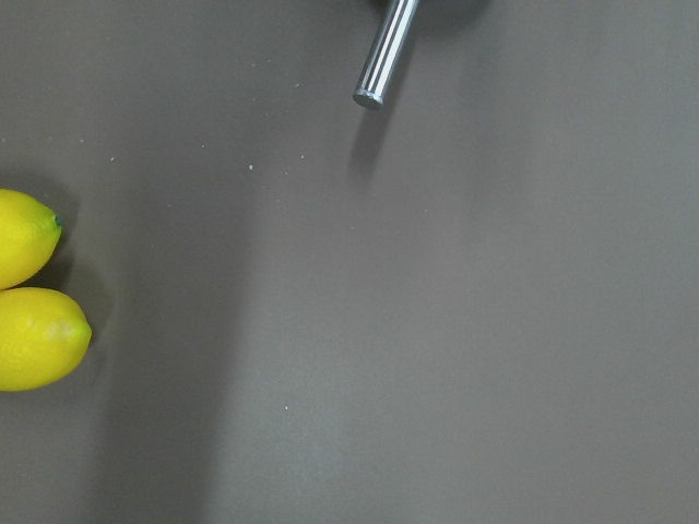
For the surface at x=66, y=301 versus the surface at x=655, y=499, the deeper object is the surface at x=655, y=499.
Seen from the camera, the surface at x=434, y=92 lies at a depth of 35.8 cm.
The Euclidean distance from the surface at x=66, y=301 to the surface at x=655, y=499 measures 44.7 cm.
